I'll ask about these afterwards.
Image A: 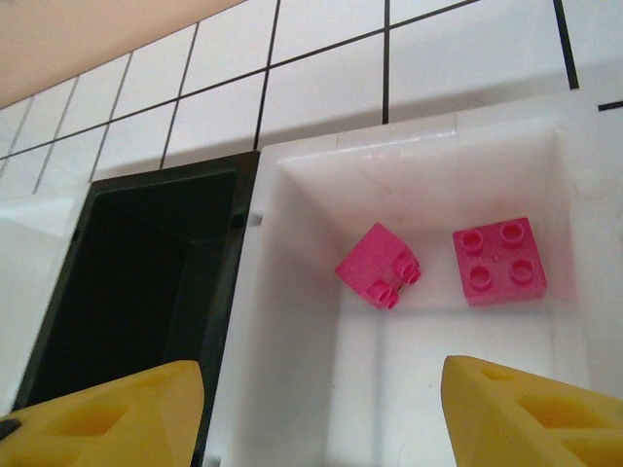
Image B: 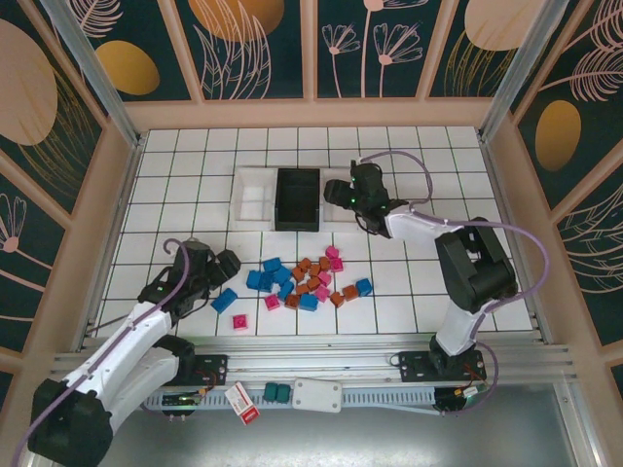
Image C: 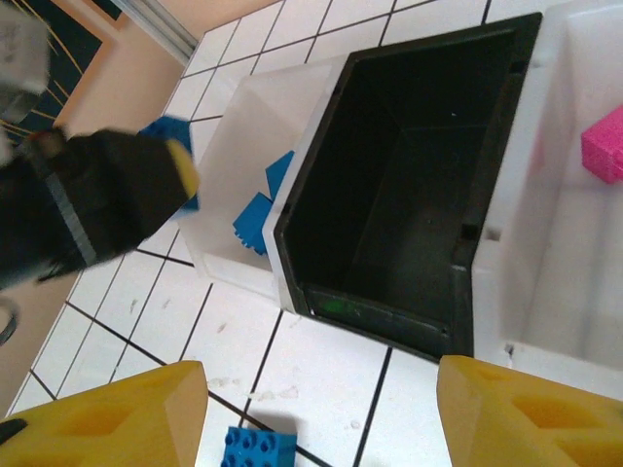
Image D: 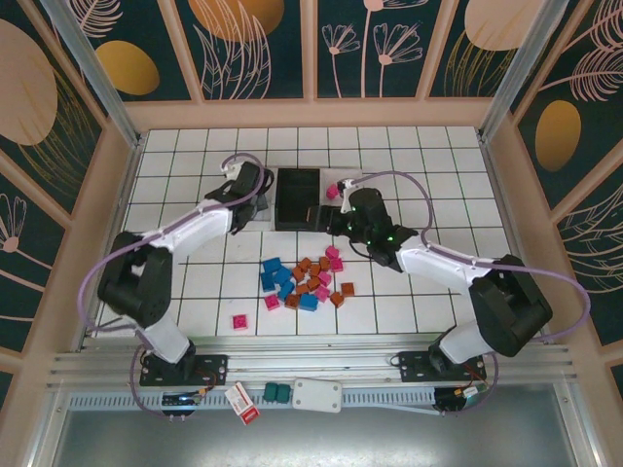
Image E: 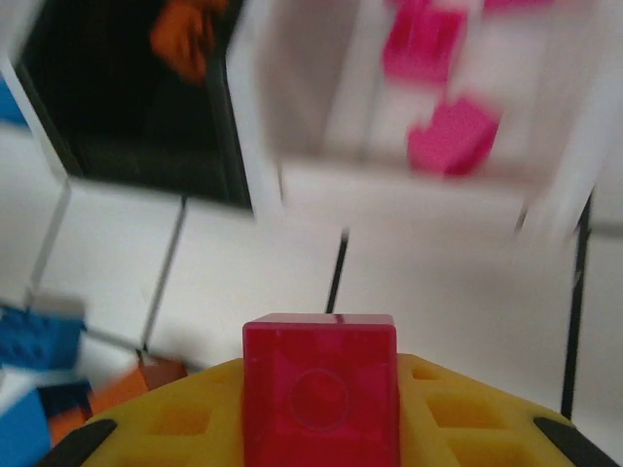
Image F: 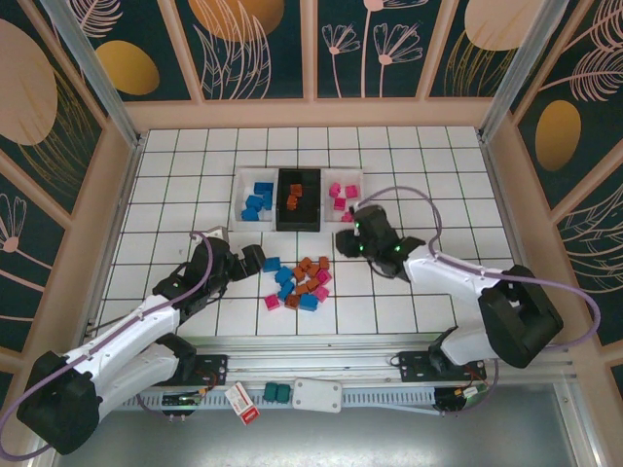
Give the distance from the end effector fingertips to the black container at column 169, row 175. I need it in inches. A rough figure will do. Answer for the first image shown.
about 6 in
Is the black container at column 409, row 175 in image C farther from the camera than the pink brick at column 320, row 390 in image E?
yes
